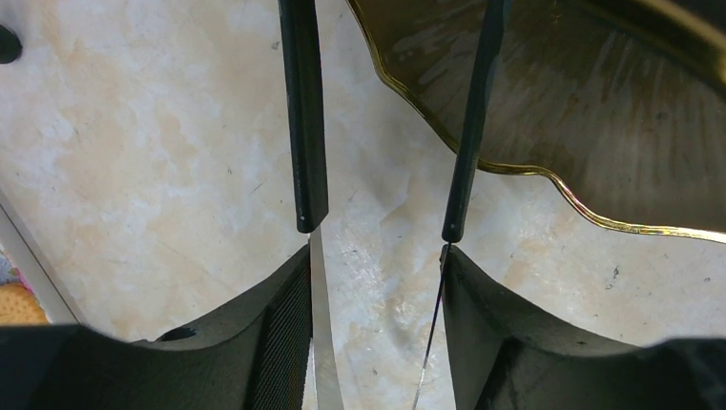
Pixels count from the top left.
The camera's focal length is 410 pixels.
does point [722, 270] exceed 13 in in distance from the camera no
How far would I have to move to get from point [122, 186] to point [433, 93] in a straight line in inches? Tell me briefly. Approximately 6.8 in.
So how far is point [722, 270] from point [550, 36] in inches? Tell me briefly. approx 4.6 in
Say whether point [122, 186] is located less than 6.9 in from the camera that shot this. no
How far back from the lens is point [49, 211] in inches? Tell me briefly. Estimated at 9.5 in.
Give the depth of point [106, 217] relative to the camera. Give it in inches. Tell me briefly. Approximately 9.1 in.
